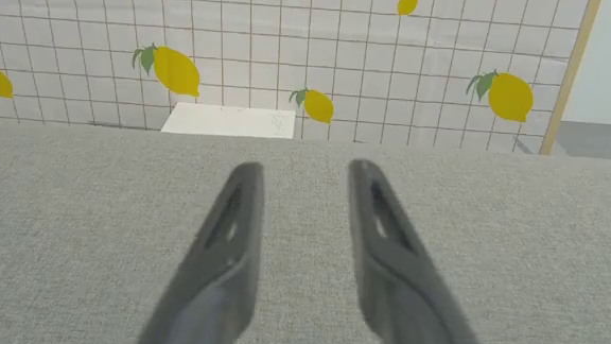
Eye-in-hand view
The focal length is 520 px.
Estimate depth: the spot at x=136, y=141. 41.2 cm
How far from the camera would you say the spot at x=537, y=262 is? 30.5 cm
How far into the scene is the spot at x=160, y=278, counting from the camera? 27.3 cm
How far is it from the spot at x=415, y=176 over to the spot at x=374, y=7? 54.2 cm
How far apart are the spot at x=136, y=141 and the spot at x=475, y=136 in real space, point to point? 71.9 cm
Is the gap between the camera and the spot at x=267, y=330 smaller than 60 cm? yes
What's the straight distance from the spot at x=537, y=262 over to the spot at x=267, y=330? 16.2 cm
